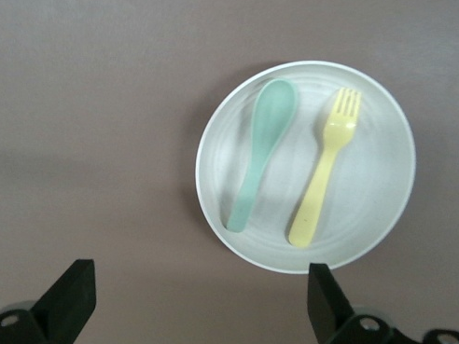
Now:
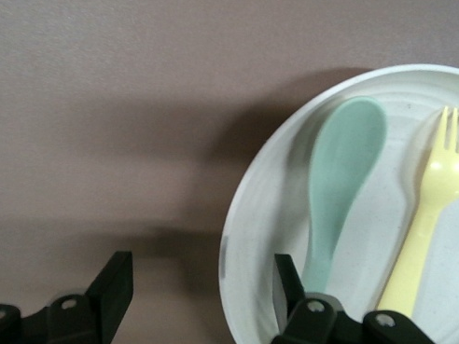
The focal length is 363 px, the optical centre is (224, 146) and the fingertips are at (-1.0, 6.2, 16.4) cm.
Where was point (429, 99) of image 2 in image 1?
[331, 82]
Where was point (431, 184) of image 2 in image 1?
[329, 134]
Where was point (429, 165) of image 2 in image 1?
[328, 123]
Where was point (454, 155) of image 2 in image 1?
[342, 117]
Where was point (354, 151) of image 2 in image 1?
[278, 110]
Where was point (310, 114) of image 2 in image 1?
[253, 86]
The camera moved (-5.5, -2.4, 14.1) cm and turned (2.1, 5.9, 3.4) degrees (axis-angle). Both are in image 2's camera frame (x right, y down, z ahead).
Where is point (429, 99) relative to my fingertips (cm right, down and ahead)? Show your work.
In image 1: (331, 82)
Lens distortion: small
Corrected for the turn = (331, 82) rotated by (-2.1, -5.9, -3.4) degrees = (288, 92)
Parallax in x = 288 - 429 = -141 px
Pixels from centre = 288 - 224 = 64 px
Depth = (focal length * move right - pixels from centre * move ahead) / parallax = (363 * (-5.5) - 64 * 14.1) / (-141) = (-1996.5 - 902.4) / (-141) = -2898.9 / (-141) = 20.6 cm
Right of the camera = (x - centre x) * depth / focal length = (429 - 224) * 20.6 / 363 = 11.6 cm
Down from the camera = (y - centre y) * depth / focal length = (99 - 146) * 20.6 / 363 = -2.7 cm
Offset = (right, down, depth) - fingertips = (11.6, -2.7, 20.6) - (-1.0, 6.2, 16.4) = (12.6, -8.9, 4.2) cm
Would the fingertips close on that exact spot? no
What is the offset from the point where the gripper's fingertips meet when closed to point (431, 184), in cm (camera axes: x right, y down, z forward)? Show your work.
In image 1: (329, 134)
Lens distortion: small
Corrected for the turn = (329, 134) rotated by (-2.1, -5.9, -3.4) degrees = (289, 142)
Parallax in x = 289 - 431 = -142 px
Pixels from centre = 289 - 224 = 65 px
Depth = (focal length * move right - pixels from centre * move ahead) / parallax = (363 * (-5.5) - 65 * 14.1) / (-142) = (-1996.5 - 916.5) / (-142) = -2913 / (-142) = 20.5 cm
Right of the camera = (x - centre x) * depth / focal length = (431 - 224) * 20.5 / 363 = 11.7 cm
Down from the camera = (y - centre y) * depth / focal length = (184 - 146) * 20.5 / 363 = 2.1 cm
Offset = (right, down, depth) - fingertips = (11.7, 2.1, 20.5) - (-1.0, 6.2, 16.4) = (12.7, -4.1, 4.1) cm
Would the fingertips close on that exact spot? no
